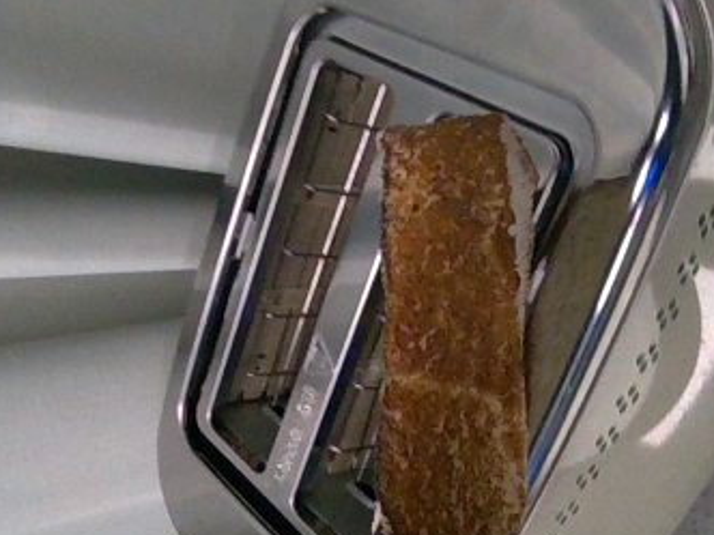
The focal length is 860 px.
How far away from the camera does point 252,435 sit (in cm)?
30.6

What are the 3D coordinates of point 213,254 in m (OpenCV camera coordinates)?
(-0.052, -0.004, 0.312)

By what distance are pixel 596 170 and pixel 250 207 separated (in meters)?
0.132

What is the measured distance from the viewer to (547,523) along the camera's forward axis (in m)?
0.243

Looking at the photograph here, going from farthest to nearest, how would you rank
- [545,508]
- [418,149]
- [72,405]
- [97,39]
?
[72,405] → [97,39] → [545,508] → [418,149]

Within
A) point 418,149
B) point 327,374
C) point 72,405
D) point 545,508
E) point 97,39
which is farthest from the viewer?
point 72,405

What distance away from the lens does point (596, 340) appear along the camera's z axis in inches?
8.30

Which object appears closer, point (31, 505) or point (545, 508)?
point (545, 508)

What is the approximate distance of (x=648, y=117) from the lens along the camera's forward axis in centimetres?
20.3

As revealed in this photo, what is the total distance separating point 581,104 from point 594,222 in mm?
29

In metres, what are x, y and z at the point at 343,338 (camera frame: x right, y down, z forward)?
(-0.004, 0.023, 0.268)

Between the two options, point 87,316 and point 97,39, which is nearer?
point 97,39

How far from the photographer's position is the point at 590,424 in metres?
0.229

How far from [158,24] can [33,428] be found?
17.8cm

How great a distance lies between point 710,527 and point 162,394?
25.4 centimetres

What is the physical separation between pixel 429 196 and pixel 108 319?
319 mm

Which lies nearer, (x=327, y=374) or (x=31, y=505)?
(x=327, y=374)

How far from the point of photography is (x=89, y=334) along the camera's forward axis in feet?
1.255

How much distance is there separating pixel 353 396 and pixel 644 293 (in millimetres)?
97

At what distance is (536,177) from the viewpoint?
8.68 inches

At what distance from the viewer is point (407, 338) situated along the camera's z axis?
9.0 cm

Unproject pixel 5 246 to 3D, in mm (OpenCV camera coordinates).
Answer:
(-134, -8, 323)

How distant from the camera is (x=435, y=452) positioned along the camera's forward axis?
0.283ft
